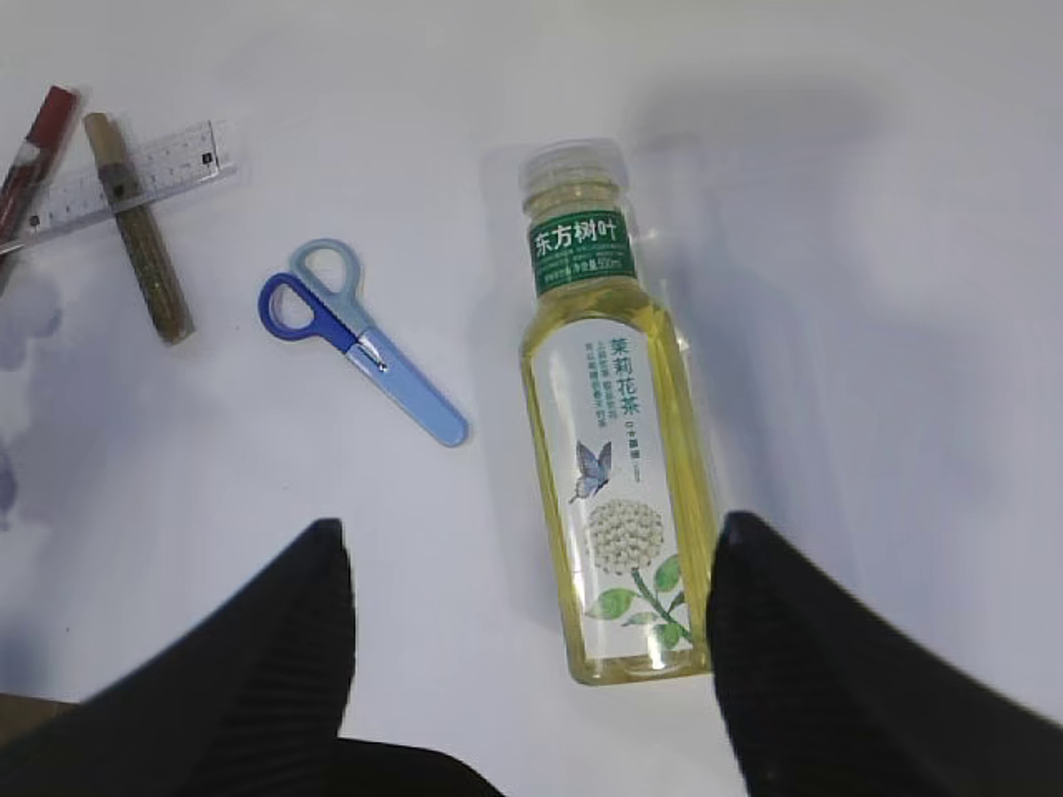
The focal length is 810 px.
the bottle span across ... 6 centimeters
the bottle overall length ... 20 centimeters
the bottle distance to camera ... 29 centimeters
